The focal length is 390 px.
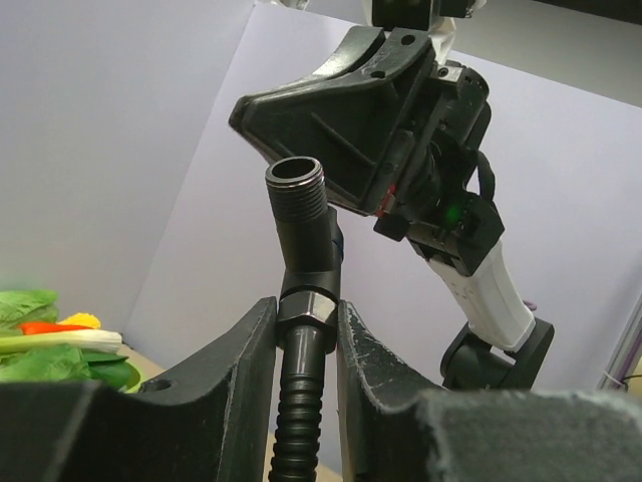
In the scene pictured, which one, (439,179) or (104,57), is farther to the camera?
(104,57)

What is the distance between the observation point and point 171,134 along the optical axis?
907 millimetres

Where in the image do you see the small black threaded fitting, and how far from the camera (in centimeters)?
(302,215), 14.2 centimeters

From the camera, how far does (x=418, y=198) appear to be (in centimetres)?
28.8

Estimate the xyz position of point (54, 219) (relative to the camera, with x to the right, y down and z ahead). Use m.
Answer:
(-0.504, -0.046, 0.715)

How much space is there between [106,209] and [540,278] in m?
0.901

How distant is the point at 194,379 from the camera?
7.6 cm

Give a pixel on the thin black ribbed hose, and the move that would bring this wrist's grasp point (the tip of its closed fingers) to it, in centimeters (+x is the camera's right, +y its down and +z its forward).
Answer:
[296,423], offset (-0.1, 2.6, -3.8)

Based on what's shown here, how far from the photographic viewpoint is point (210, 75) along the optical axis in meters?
0.948

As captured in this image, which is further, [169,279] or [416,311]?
[169,279]

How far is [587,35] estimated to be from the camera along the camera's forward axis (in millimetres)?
2184

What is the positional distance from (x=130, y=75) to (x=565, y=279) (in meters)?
0.935

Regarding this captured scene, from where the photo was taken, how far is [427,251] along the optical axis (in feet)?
1.214

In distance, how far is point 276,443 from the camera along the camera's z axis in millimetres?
110

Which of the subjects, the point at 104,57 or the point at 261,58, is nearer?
the point at 104,57

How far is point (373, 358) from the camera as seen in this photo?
90mm

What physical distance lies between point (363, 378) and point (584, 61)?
276.2 centimetres

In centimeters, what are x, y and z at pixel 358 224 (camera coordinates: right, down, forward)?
(6.9, -4.4, 86.9)

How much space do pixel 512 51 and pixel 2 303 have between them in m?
2.620
